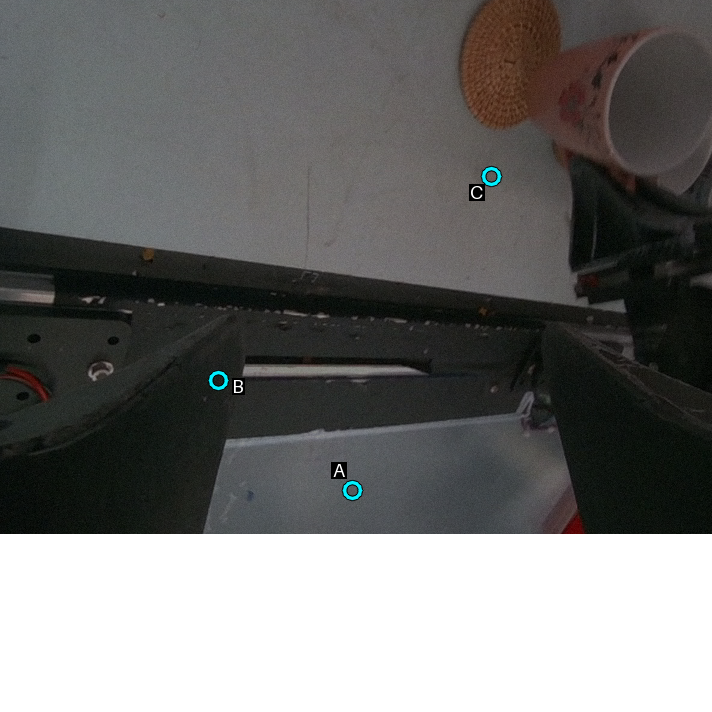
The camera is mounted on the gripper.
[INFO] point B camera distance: 0.131 meters.
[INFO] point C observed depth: 0.424 meters.
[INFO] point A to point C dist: 0.348 meters.
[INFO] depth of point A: 0.537 meters.
